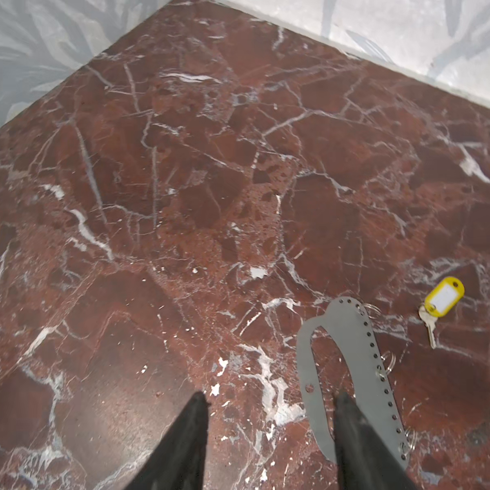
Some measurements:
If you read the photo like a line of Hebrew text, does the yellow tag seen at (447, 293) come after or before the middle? Before.
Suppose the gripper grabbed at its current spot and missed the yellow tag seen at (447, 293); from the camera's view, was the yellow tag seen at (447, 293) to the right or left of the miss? Right.
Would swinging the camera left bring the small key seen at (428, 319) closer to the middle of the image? No.
